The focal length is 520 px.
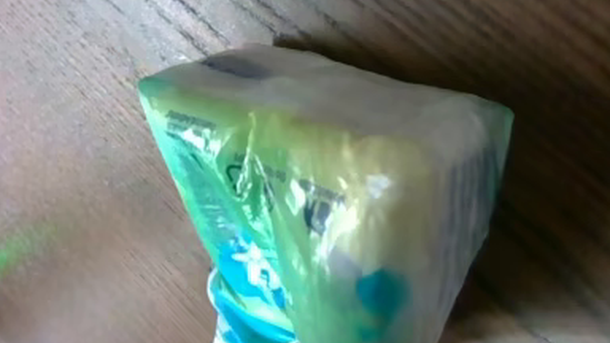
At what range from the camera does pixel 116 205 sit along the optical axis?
15.6cm

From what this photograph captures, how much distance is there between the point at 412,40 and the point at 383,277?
0.039 meters

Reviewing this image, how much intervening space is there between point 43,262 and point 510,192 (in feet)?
0.618

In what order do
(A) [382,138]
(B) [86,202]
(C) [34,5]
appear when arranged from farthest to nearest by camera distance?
1. (B) [86,202]
2. (C) [34,5]
3. (A) [382,138]

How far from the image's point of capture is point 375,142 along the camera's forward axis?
2.34 inches

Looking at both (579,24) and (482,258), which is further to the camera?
(482,258)

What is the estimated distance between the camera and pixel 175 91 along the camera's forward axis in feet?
0.262

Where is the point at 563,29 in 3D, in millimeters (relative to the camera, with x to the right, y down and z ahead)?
(34, -19, 65)

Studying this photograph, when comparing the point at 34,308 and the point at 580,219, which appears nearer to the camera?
the point at 580,219

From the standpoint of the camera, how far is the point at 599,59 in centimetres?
6.3

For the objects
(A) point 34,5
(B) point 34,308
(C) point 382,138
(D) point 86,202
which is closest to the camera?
(C) point 382,138

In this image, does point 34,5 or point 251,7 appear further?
point 34,5

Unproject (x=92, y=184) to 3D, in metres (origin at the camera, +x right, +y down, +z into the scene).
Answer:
(-0.062, 0.004, 0.160)

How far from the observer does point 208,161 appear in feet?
0.254

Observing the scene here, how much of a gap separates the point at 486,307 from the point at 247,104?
5.4 cm

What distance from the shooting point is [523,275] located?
8.1 cm

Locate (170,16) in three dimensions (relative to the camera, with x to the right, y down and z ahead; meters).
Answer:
(-0.028, -0.032, 0.111)

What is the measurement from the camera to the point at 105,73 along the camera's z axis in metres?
0.134

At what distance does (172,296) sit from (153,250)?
1.5 cm

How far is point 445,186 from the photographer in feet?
0.196

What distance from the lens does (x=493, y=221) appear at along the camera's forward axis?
0.265 feet

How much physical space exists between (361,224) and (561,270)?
0.040 meters
